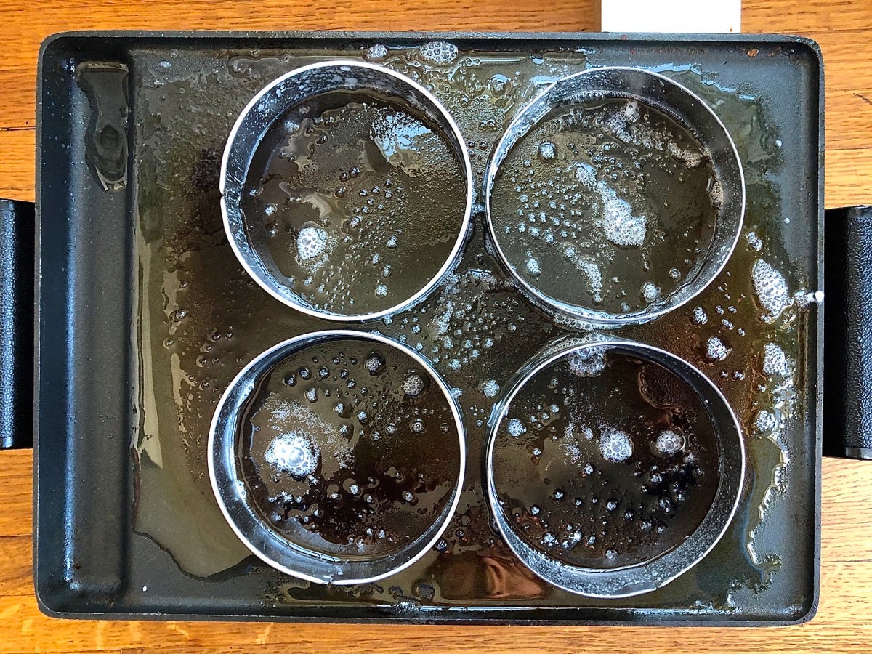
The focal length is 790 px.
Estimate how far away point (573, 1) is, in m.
0.327
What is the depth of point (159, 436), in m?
0.303
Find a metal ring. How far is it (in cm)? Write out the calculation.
Location: (690, 121)
Edges: (628, 69), (638, 323)
Span in the image = √((638 − 628)² + (323 − 69)²) = 254 px
Physical span ≈ 9.4 cm
Distance from the camera = focal length × physical span / span in the image = 790 × 9.4 / 254 = 29.2 cm
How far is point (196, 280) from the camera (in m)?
0.301
